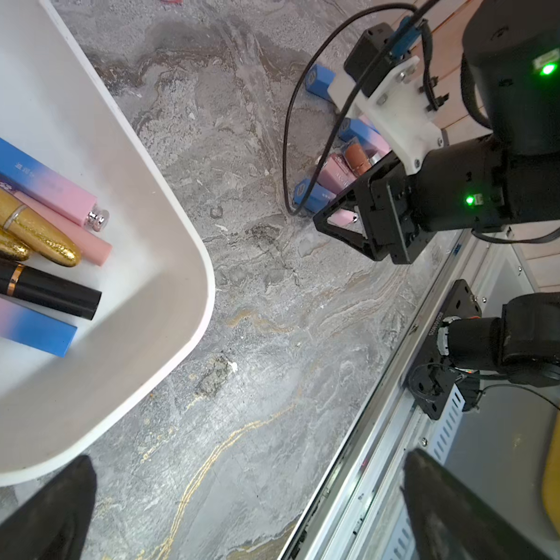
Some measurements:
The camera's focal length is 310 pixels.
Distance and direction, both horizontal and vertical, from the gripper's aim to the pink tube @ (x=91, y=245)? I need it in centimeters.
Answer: 10.8 cm left, 1.5 cm up
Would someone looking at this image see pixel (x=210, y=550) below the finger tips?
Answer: yes
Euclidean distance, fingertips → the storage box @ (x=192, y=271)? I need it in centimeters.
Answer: approx. 13.7 cm
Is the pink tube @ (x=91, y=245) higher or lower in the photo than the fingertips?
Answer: higher
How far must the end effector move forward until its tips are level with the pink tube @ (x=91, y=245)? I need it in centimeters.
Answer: approx. 14.1 cm
